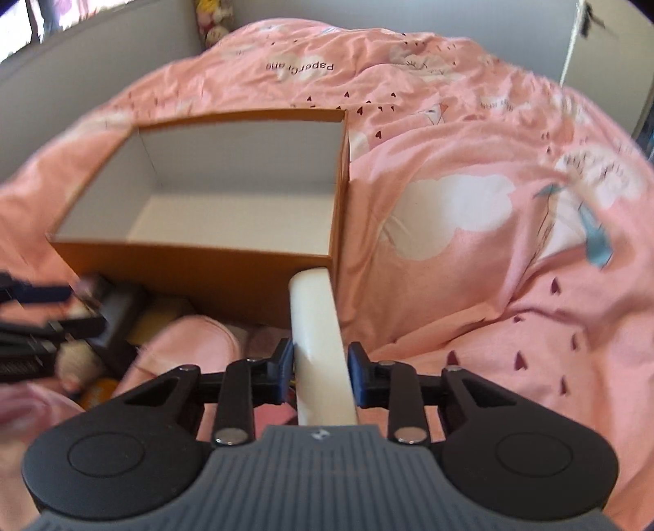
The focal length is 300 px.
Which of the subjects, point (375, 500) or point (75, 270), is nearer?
point (375, 500)

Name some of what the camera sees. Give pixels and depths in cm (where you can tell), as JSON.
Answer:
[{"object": "bedspread", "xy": [470, 204], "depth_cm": 24.8}, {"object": "white glasses case", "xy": [319, 343]}]

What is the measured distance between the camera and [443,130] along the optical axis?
41.2 centimetres

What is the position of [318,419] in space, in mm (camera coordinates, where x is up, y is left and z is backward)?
(-56, 1, -110)

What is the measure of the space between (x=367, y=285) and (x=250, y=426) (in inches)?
9.25

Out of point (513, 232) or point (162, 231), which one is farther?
point (162, 231)

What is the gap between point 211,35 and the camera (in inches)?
64.15

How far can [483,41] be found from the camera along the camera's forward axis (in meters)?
1.31

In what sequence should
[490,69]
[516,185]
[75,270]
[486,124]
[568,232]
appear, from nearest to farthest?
[568,232] < [516,185] < [75,270] < [486,124] < [490,69]

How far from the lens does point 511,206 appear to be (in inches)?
8.81

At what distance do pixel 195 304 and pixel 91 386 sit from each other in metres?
0.14

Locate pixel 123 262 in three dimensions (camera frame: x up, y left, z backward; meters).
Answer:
(0.011, 0.181, -0.236)

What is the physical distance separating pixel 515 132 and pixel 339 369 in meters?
0.53

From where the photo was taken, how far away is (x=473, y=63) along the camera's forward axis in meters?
0.70

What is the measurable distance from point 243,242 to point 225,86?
500 mm

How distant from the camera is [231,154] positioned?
0.38 m

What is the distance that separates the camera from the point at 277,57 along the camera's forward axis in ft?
2.07

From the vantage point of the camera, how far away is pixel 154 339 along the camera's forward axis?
217 millimetres
